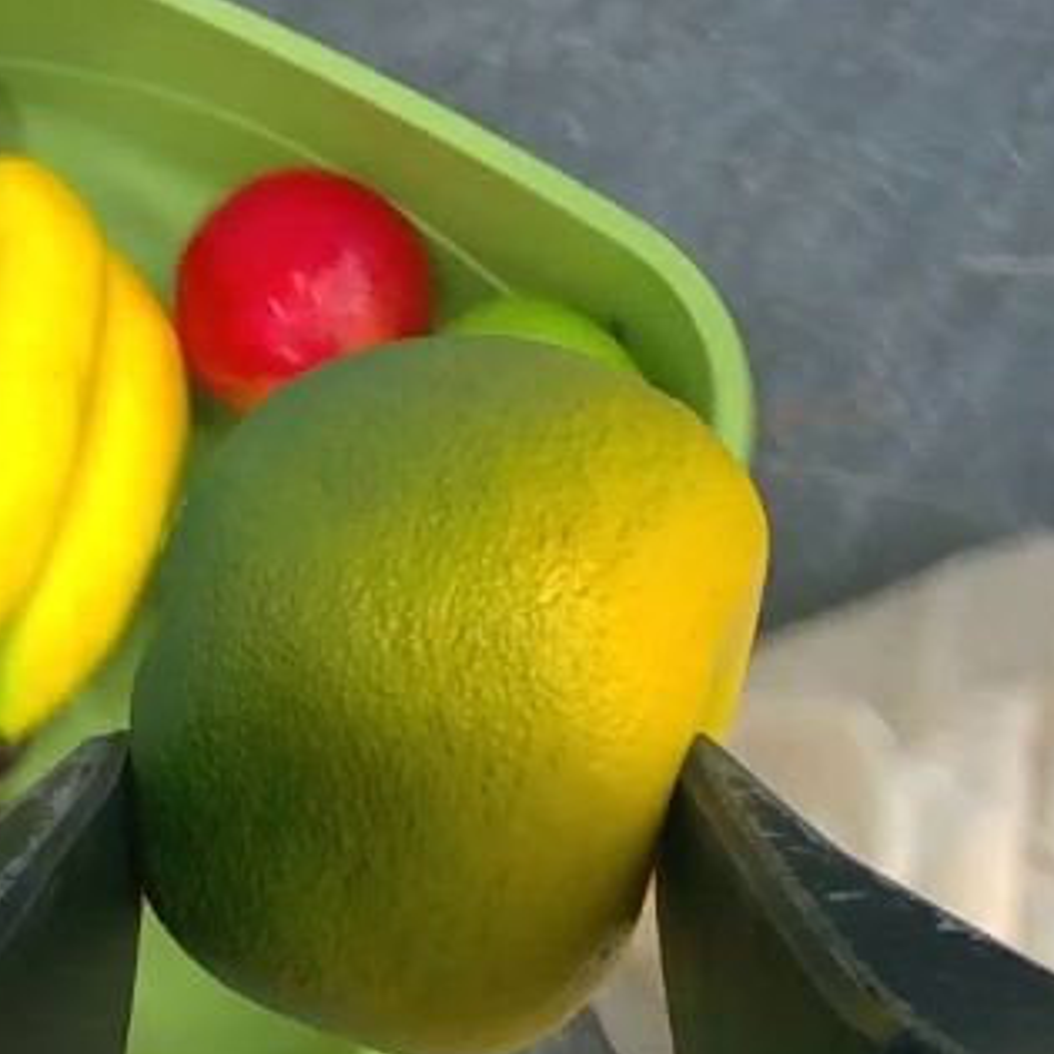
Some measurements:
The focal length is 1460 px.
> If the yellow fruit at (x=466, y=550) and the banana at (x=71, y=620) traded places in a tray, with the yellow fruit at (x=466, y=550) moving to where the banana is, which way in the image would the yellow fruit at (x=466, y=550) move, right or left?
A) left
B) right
A
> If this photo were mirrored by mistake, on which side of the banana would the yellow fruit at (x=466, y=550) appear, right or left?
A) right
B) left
B
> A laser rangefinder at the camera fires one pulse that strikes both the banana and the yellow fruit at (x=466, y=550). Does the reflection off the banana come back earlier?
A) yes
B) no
B
